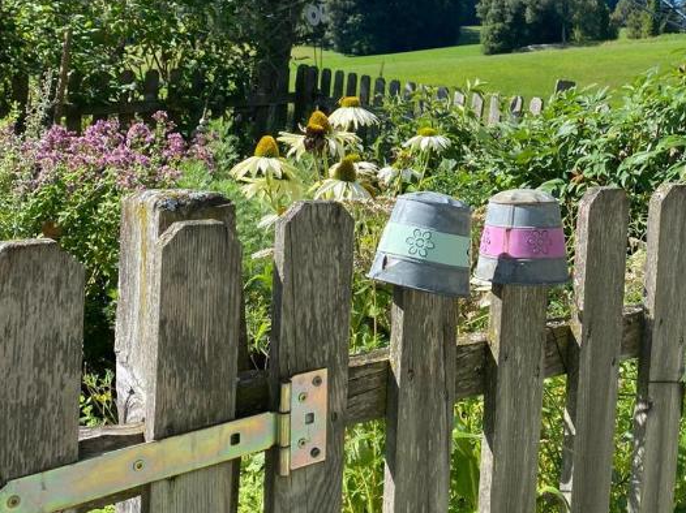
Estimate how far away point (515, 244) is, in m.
1.313
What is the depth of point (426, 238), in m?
1.183
